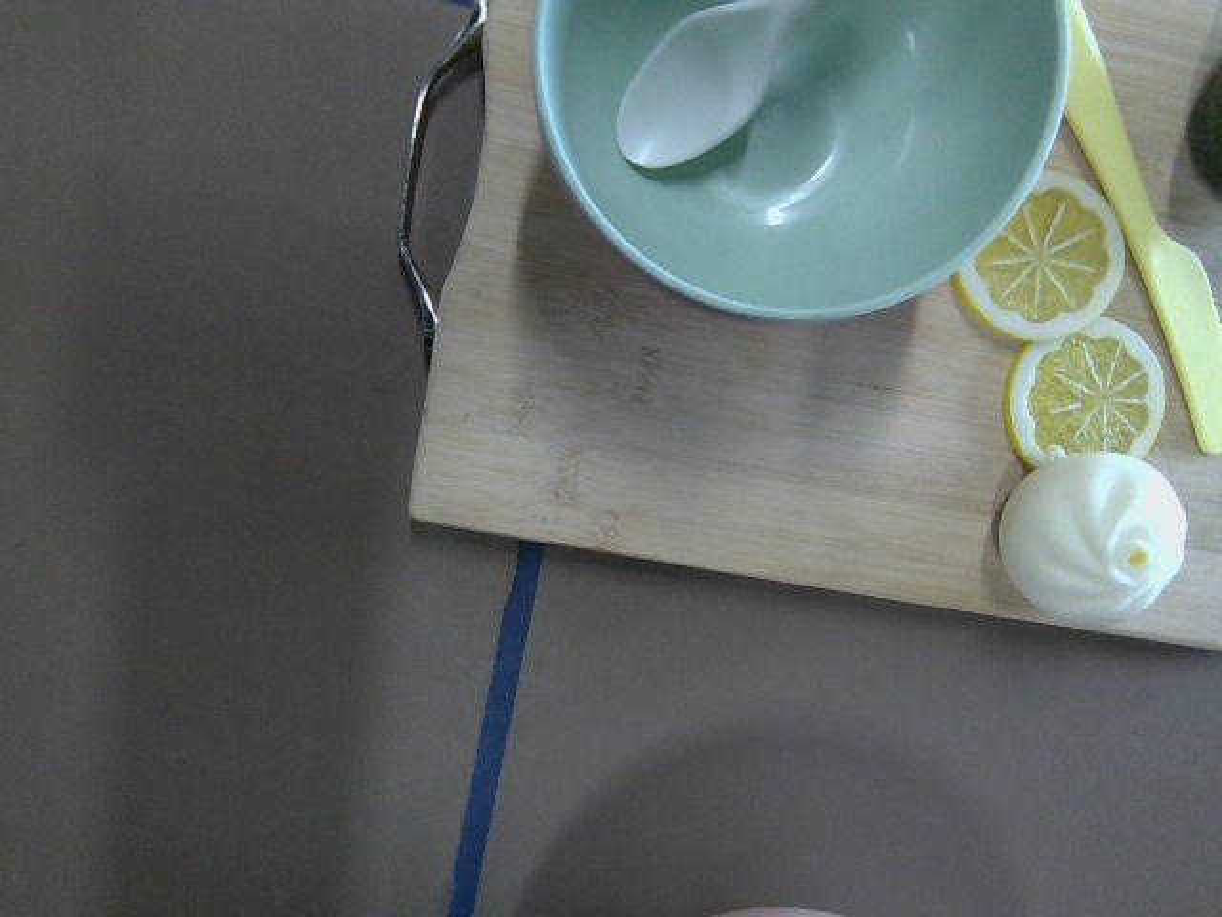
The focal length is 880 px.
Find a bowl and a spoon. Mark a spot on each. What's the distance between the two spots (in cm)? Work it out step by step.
Bowl: at (902, 134), depth ≈ 26.4 cm
Spoon: at (697, 86), depth ≈ 26.1 cm
Gap across the image ≈ 6.3 cm
Depth gap = 26.4 - 26.1 = 0.3 cm
Total distance = sqrt(gap across the image^2 + depth gap^2) = sqrt(6.3^2 + 0.3^2) = 6.3 cm
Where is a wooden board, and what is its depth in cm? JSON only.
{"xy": [608, 415], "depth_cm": 30.1}
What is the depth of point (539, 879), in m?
0.327
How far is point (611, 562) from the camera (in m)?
0.315
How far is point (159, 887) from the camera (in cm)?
31.6
